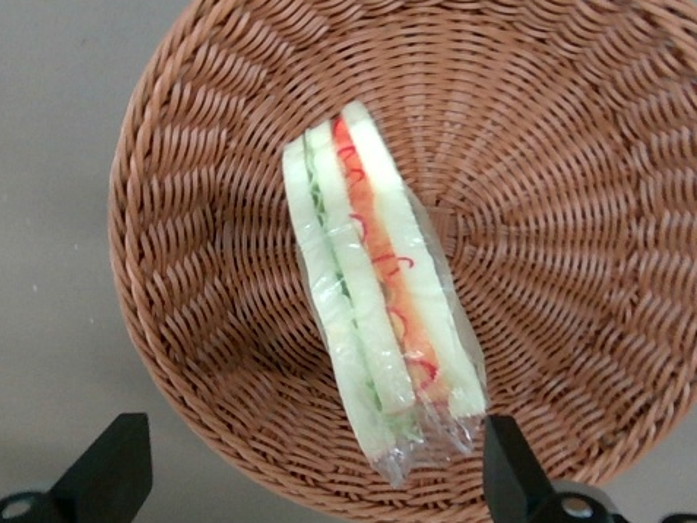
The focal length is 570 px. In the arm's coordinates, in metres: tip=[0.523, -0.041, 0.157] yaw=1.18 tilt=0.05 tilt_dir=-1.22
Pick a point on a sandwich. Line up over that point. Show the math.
Sandwich: pixel (382, 295)
Going straight down, the gripper lands at: (332, 365)
Error right in the image ≈ 0.018 m
Error up in the image ≈ 0.022 m
Image right, in the arm's axes = (cos(yaw), sin(yaw)) = (cos(1.18), sin(1.18)) = (0.381, 0.925)
Image up, in the arm's axes = (-sin(yaw), cos(yaw)) = (-0.925, 0.381)
Move = error right * image right + error up * image up = 0.018 * (0.381, 0.925) + 0.022 * (-0.925, 0.381) = (-0.013, 0.025) m
Goal = tip + move = (0.523, -0.041) + (-0.013, 0.025) = (0.510, -0.016) m
Length of the move = sqrt((-0.013)^2 + 0.025^2) = 0.028 m
Lined up already (within 0.02 m)? 0.028 >= 0.02, so no
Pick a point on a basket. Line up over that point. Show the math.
Basket: pixel (593, 104)
Going straight down, the gripper lands at: (332, 365)
Error right in the image ≈ 0.123 m
Error up in the image ≈ 0.094 m
Image right, in the arm's axes = (cos(yaw), sin(yaw)) = (cos(1.18), sin(1.18)) = (0.381, 0.925)
Image up, in the arm's axes = (-sin(yaw), cos(yaw)) = (-0.925, 0.381)
Move = error right * image right + error up * image up = 0.123 * (0.381, 0.925) + 0.094 * (-0.925, 0.381) = (-0.040, 0.150) m
Goal = tip + move = (0.523, -0.041) + (-0.040, 0.150) = (0.483, 0.109) m
Length of the move = sqrt((-0.040)^2 + 0.150^2) = 0.155 m
Lined up already (within 0.02 m)? 0.155 >= 0.02, so no
